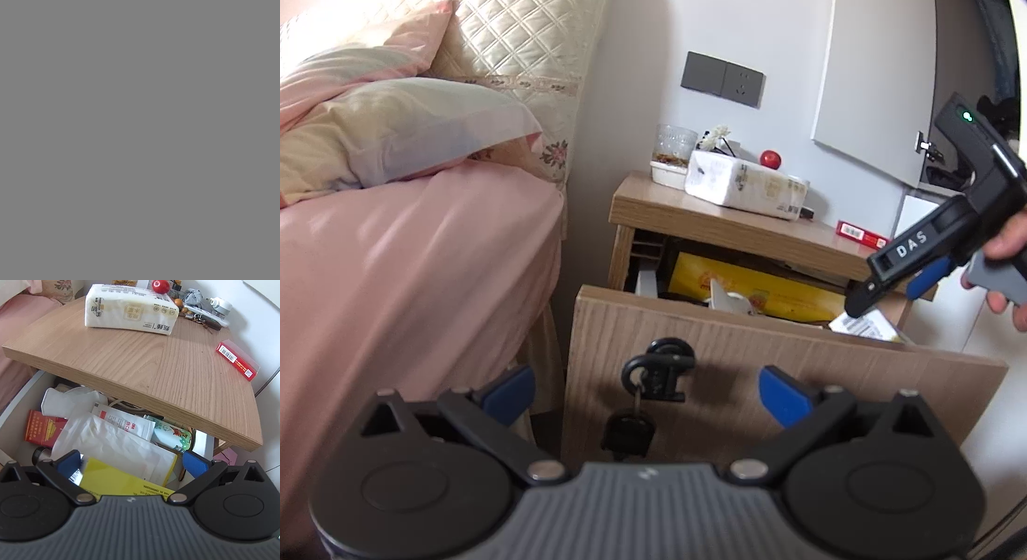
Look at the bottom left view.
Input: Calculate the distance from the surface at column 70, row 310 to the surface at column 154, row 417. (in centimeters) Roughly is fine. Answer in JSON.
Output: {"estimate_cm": 26}
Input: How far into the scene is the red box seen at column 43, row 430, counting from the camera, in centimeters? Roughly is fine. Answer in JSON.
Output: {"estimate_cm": 23}
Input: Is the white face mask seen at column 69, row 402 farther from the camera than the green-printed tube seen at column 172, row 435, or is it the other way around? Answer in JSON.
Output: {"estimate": "green-printed tube"}
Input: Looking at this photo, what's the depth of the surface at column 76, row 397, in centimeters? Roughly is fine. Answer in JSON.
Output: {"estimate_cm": 23}
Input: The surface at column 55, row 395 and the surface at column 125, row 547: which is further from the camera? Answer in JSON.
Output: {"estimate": "surface at column 55, row 395"}
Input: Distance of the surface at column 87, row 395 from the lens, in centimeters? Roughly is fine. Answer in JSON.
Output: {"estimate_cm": 24}
